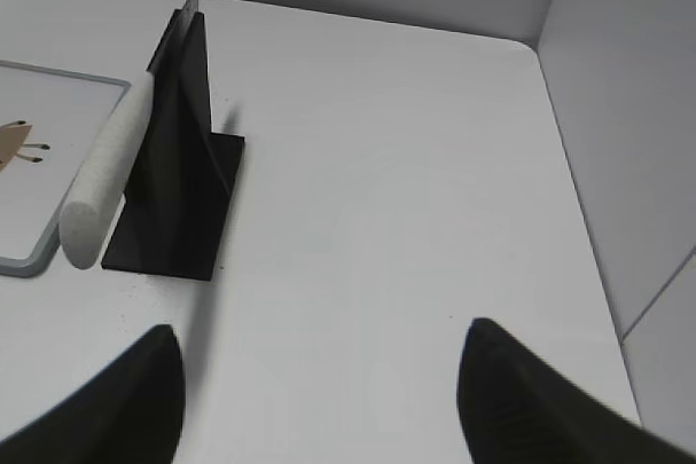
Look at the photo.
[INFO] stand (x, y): (181, 167)
